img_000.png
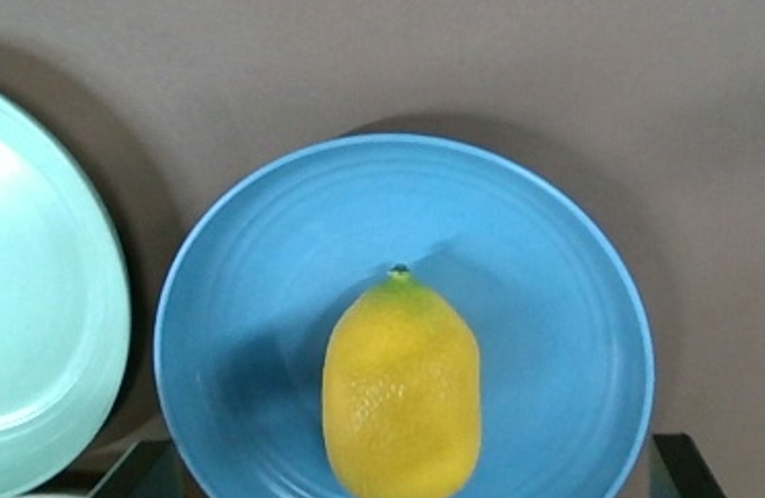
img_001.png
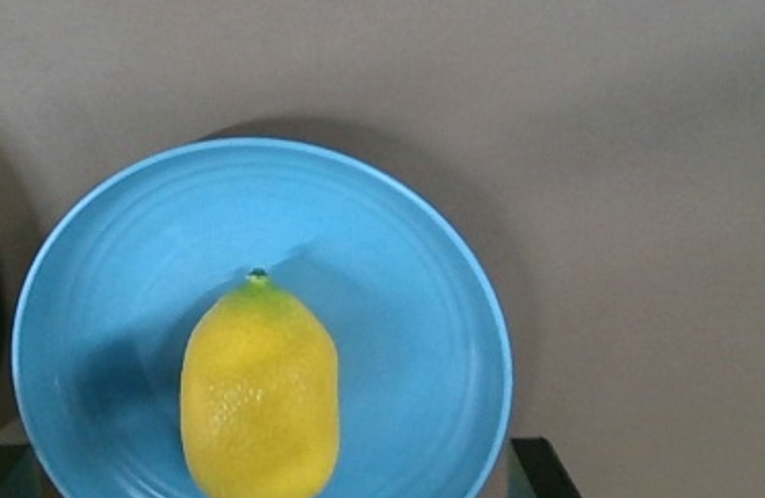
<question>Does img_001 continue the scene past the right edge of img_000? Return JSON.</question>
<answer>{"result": "yes"}</answer>
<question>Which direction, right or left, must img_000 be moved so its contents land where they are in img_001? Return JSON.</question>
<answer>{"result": "left"}</answer>
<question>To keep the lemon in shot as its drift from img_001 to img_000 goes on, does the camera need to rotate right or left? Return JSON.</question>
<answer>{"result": "right"}</answer>
